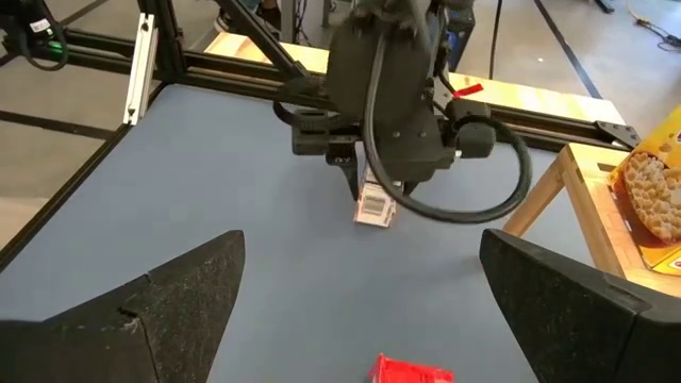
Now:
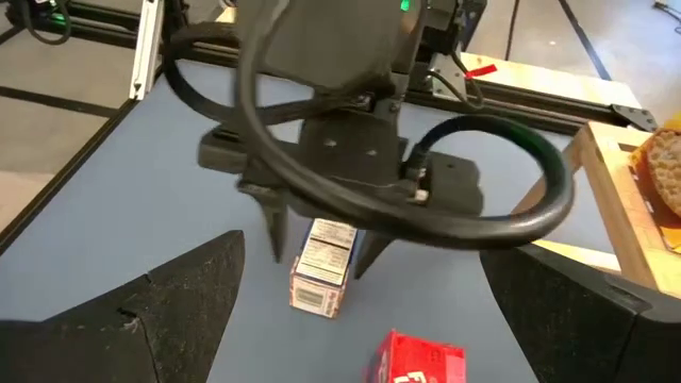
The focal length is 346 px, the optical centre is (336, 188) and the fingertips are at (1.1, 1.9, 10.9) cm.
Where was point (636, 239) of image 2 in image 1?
[616, 258]
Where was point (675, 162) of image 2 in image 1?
[649, 183]
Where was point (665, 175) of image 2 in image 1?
[641, 195]
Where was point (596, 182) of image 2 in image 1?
[577, 201]
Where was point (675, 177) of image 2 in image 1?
[650, 197]
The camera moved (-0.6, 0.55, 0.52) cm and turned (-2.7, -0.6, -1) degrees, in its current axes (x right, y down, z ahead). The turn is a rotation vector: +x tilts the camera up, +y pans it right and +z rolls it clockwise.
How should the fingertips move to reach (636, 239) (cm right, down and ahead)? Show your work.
In image 1: (616, 258)
Lens distortion: small
Corrected for the turn = (616, 258) rotated by (2.7, 0.6, 1) degrees = (618, 247)
Shift in x = 618 − 636 = -18 px
Pixels from centre = 618 − 336 = 282 px
Depth = (focal length × move right − pixels from centre × move ahead) ÷ shift = (346 × (-0.6) − 282 × 0.52) ÷ (-18) = (-207.6 − 146.64) ÷ (-18) = -354.24 ÷ (-18) = 19.7 cm
Right of the camera ≈ 17.4 cm
Down from the camera ≈ 3.0 cm
From the fingertips = (right, down, depth) − fingertips = (17.4, 3.0, 19.7) − (1.1, 1.9, 10.9) = (16.3, 1.1, 8.8) cm
If I closed now, would that point be between the fingertips? no
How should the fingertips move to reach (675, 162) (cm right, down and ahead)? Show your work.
In image 1: (649, 183)
Lens distortion: small
Corrected for the turn = (649, 183) rotated by (2.7, 0.6, 1) degrees = (656, 172)
Shift in x = 656 − 675 = -19 px
Pixels from centre = 656 − 336 = 320 px
Depth = (focal length × move right − pixels from centre × move ahead) ÷ shift = (346 × (-0.6) − 320 × 0.52) ÷ (-19) = (-207.6 − 166.4) ÷ (-19) = -374 ÷ (-19) = 19.7 cm
Right of the camera ≈ 19.5 cm
Down from the camera ≈ -1.5 cm
From the fingertips = (right, down, depth) − fingertips = (19.5, -1.5, 19.7) − (1.1, 1.9, 10.9) = (18.4, -3.4, 8.8) cm
If I closed now, would that point be between the fingertips? no
